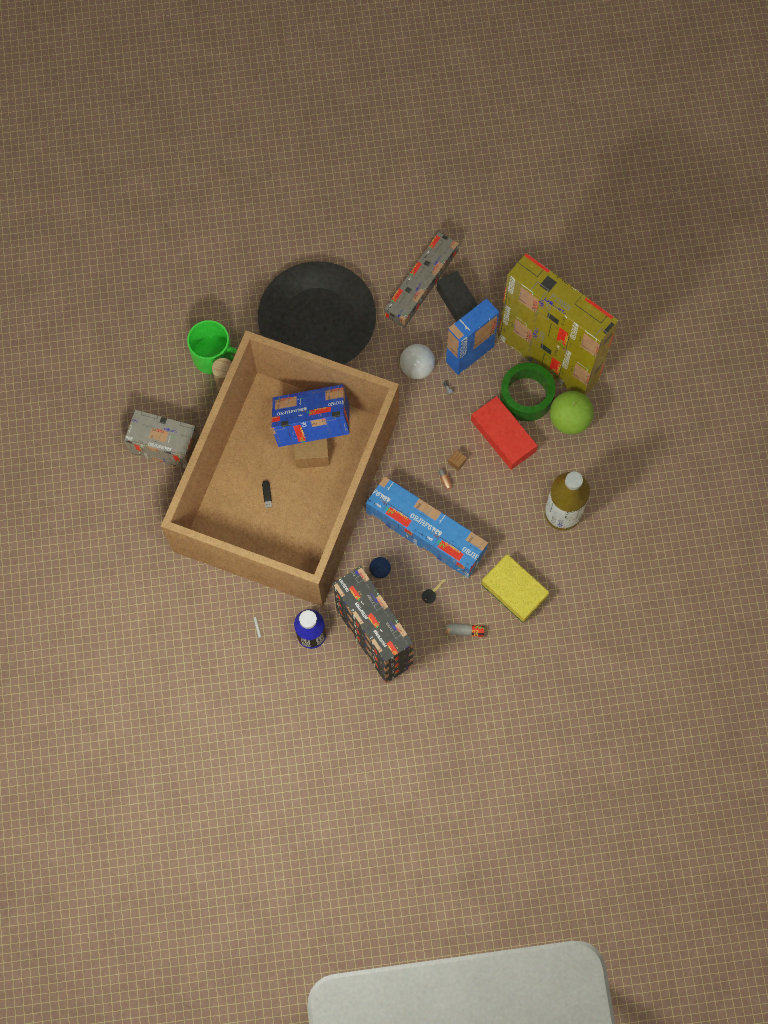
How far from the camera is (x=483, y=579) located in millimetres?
2973

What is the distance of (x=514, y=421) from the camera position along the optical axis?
3.060m

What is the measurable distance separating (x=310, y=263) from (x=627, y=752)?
1119 millimetres

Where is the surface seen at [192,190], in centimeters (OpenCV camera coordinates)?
(-38.4, -64.4, 324.6)

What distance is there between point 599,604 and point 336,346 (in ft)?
2.329

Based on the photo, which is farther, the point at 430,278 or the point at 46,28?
the point at 46,28

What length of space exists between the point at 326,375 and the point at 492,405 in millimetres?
324

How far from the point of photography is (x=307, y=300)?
317.1cm

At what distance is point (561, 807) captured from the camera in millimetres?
2888

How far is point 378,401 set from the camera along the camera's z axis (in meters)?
3.028

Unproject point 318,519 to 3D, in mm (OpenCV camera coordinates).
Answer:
(-123, 14, 3043)

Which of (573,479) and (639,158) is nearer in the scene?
(573,479)

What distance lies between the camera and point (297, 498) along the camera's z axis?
305.5cm

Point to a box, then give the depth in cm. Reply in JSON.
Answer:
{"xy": [472, 336], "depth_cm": 299.0}

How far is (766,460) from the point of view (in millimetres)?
3073

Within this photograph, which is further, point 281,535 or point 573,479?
point 281,535

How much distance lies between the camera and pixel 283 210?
3.232 metres

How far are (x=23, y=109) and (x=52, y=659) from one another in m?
1.147

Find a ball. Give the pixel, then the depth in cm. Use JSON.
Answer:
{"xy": [417, 361], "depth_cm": 306.7}
